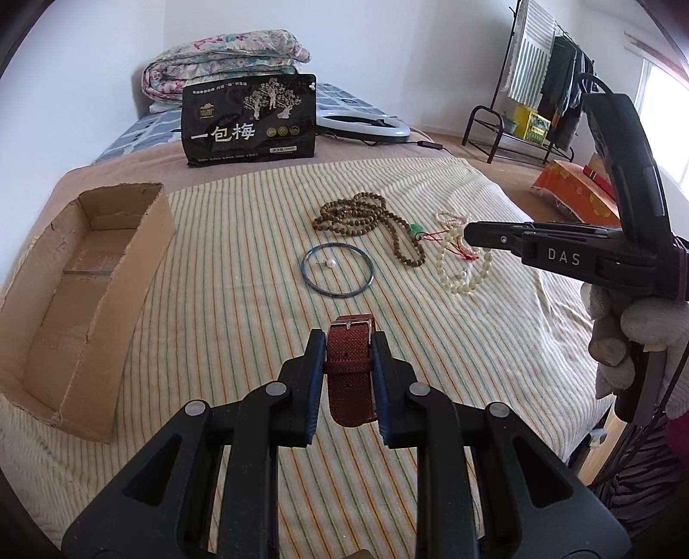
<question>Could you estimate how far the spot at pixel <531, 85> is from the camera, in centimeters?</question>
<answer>129.1 centimeters</answer>
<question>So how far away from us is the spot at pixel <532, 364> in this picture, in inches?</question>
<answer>8.1 inches</answer>
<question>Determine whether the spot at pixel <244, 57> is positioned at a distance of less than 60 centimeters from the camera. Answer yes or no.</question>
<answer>No</answer>
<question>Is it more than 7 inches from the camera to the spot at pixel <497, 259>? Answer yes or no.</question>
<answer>Yes</answer>
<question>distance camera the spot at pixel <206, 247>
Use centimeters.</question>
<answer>25.7 centimeters</answer>
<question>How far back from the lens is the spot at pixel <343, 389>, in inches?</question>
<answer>4.1 inches</answer>
